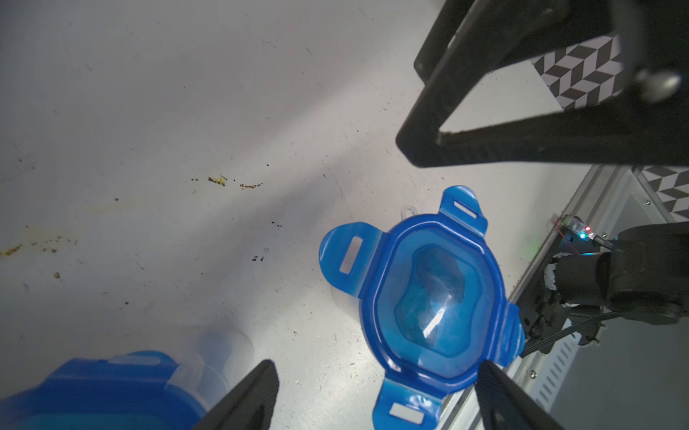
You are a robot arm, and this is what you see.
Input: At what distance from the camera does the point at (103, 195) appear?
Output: Approx. 20.2 centimetres.
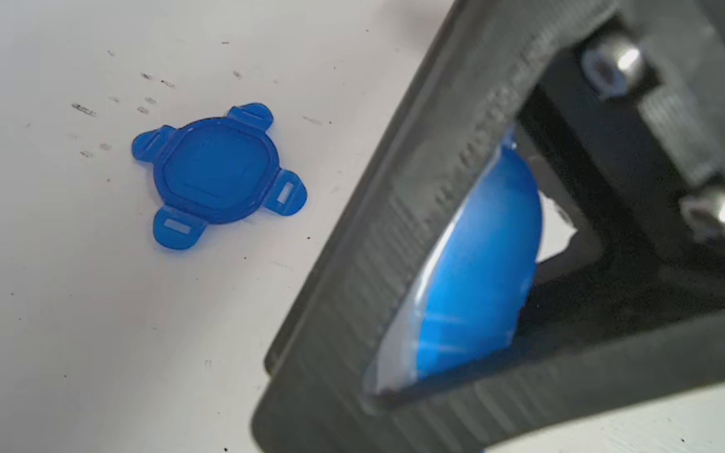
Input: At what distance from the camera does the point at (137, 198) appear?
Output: Approx. 38.8 centimetres.
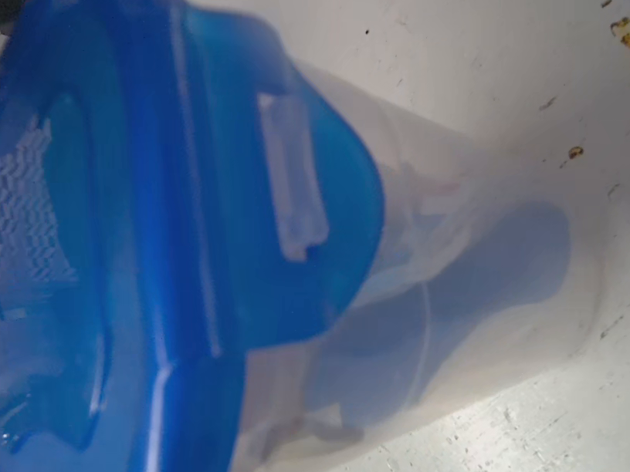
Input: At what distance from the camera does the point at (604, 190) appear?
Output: Approx. 15.6 centimetres.
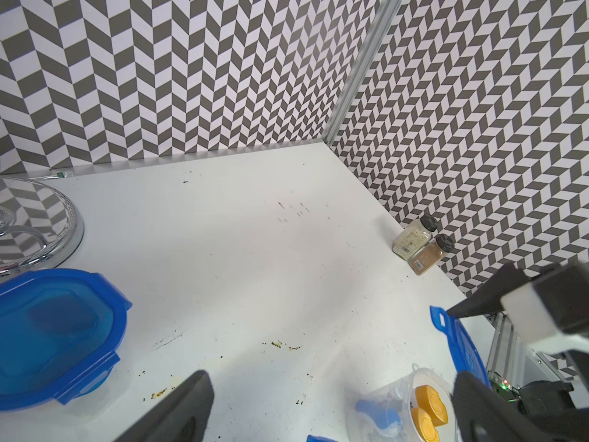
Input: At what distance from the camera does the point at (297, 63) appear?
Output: Approx. 57.7 centimetres.
